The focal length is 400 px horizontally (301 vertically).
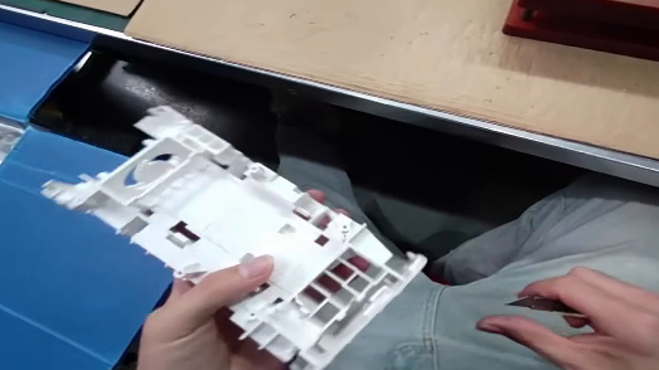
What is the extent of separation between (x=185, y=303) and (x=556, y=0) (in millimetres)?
342

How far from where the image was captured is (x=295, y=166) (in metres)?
0.788

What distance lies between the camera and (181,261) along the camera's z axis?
0.213 m

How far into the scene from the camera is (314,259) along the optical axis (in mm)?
212

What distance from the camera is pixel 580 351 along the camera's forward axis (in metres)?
0.213

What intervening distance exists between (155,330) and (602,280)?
24.2cm

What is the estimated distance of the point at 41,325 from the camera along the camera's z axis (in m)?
0.338

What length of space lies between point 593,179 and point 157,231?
0.452 m

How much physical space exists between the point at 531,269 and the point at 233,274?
1.131 feet

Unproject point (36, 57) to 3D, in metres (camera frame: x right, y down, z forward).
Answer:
(-0.285, -0.167, 0.431)

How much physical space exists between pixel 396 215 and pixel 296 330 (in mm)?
804

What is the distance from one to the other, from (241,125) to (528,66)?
0.838 m

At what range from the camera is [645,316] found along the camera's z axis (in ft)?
0.627

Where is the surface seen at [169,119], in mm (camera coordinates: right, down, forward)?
(-84, -46, 226)

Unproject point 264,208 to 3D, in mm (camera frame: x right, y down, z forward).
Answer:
(-34, 17, 225)

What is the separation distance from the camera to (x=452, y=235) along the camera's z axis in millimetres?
915

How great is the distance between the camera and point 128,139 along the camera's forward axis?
1.223m

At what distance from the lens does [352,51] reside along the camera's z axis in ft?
1.118
